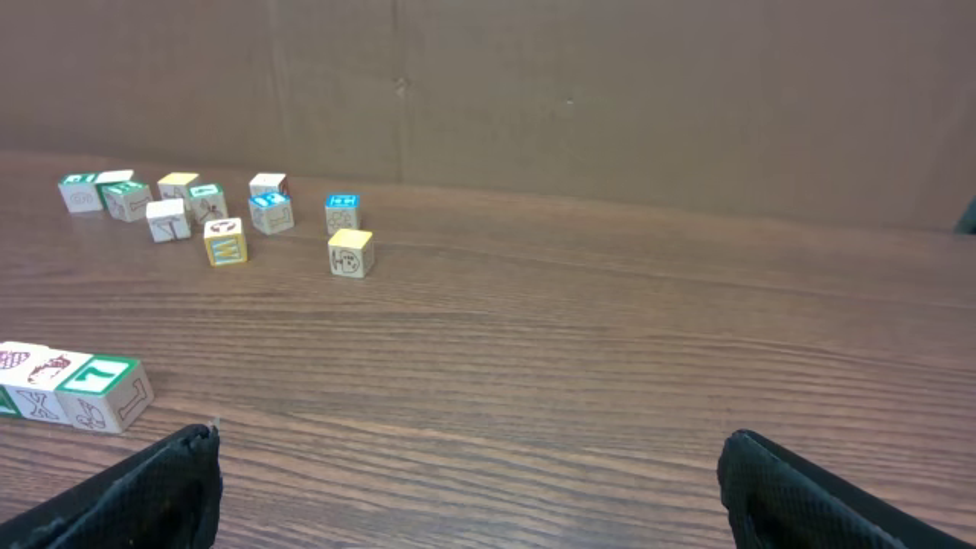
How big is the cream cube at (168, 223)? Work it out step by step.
Actual size ≈ 3.8 cm
Endpoints: (164, 200), (171, 240)
Size in pixels = sqrt((171 - 164)^2 + (240 - 200)^2) = 41 px
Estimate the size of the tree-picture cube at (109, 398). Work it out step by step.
Actual size ≈ 4.1 cm
Endpoints: (82, 366), (130, 422)
Size in pixels = sqrt((130 - 82)^2 + (422 - 366)^2) = 74 px
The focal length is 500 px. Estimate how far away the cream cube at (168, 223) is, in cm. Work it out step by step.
Distance = focal length * actual size / size in pixels = 500 * 3.8 / 41 = 46.3 cm
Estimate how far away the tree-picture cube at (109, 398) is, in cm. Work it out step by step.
Distance = focal length * actual size / size in pixels = 500 * 4.1 / 74 = 27.7 cm
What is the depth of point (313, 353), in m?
0.35
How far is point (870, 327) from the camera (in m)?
0.40
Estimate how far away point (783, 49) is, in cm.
49.4
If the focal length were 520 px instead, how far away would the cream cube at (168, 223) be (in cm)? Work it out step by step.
Distance = focal length * actual size / size in pixels = 520 * 3.8 / 41 = 48.2 cm
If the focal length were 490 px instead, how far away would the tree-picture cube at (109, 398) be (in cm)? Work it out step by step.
Distance = focal length * actual size / size in pixels = 490 * 4.1 / 74 = 27.1 cm
